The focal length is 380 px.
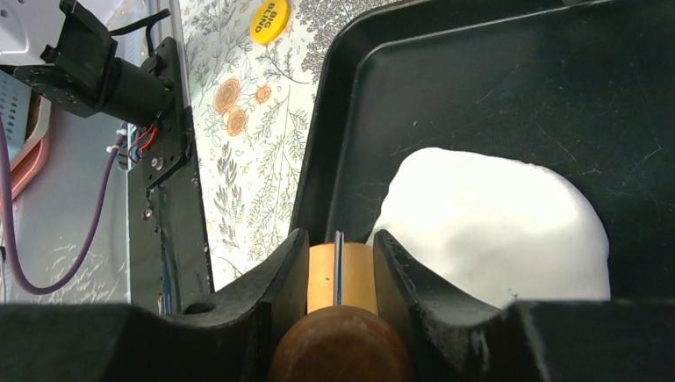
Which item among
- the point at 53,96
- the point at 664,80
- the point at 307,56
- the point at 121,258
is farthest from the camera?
the point at 121,258

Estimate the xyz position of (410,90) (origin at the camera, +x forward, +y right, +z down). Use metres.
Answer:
(0.263, 0.051, -0.070)

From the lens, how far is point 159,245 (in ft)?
1.269

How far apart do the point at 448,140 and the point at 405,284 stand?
0.545 feet

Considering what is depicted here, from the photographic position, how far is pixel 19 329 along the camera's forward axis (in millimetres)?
34

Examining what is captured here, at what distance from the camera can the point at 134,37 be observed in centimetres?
57.2

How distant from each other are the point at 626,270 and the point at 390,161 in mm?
142

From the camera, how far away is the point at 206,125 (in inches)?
15.74

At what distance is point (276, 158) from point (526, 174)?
0.654ft

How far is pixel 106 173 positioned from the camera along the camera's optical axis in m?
0.486

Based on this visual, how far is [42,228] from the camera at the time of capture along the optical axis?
0.596 meters

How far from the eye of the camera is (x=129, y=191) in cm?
45.3

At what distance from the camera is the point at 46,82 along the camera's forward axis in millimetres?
340

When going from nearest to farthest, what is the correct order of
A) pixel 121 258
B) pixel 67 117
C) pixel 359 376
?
pixel 359 376, pixel 121 258, pixel 67 117

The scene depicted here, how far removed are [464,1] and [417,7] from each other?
0.031m

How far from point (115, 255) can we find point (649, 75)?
50.0 centimetres

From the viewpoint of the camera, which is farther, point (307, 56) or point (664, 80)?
point (307, 56)

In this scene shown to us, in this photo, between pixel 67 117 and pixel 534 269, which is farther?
pixel 67 117

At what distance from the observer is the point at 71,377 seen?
3.1 centimetres

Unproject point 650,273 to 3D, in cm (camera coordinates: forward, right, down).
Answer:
(16.4, 13.9, 3.7)

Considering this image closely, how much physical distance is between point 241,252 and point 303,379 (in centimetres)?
25.7

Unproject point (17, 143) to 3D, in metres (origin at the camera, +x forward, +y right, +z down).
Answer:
(0.632, -0.530, -0.079)

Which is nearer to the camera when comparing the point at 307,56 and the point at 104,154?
the point at 307,56
